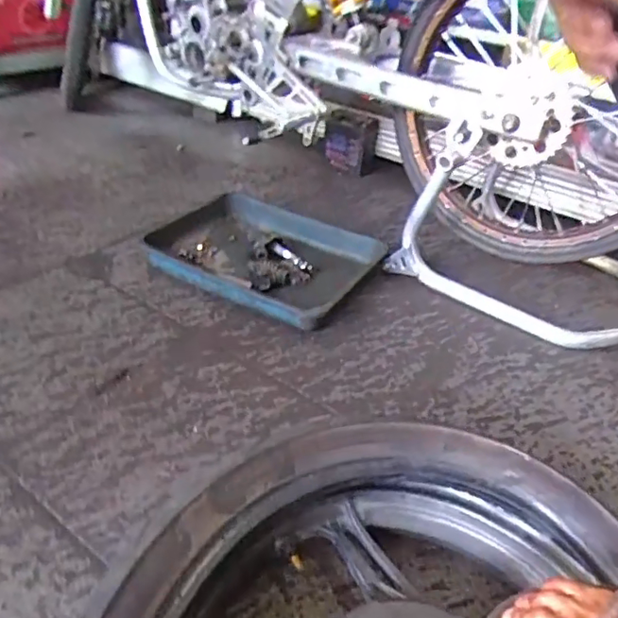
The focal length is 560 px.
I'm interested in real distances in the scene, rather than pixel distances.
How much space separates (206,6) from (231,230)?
0.505 metres

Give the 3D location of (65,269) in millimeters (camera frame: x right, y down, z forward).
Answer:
(-391, -63, 895)

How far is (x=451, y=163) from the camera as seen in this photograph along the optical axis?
0.825 metres

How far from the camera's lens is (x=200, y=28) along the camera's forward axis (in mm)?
1198

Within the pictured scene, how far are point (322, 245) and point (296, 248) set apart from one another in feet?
0.159

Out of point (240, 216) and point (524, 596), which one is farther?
point (240, 216)

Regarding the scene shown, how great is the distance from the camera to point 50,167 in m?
1.261

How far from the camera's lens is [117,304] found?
0.844 metres

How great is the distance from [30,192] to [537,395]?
1047mm

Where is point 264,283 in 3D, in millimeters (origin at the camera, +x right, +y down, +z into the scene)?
(-70, -39, 873)

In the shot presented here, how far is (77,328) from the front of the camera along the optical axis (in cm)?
78.9

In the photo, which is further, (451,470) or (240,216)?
(240,216)

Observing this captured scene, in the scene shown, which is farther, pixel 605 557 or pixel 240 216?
pixel 240 216

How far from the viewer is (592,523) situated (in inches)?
18.56

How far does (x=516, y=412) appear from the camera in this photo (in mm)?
718

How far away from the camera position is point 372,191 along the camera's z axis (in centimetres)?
126.2

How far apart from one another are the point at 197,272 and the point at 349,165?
590 mm

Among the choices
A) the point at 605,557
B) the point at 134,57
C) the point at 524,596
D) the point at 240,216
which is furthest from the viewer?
the point at 134,57

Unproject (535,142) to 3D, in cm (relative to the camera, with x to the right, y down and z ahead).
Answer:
(32.4, -23.9, 79.8)

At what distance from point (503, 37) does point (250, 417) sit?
3.105 feet

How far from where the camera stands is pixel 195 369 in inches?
29.13

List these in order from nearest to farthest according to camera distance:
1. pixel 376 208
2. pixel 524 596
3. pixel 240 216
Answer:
1. pixel 524 596
2. pixel 240 216
3. pixel 376 208

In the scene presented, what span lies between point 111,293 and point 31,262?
0.160 metres
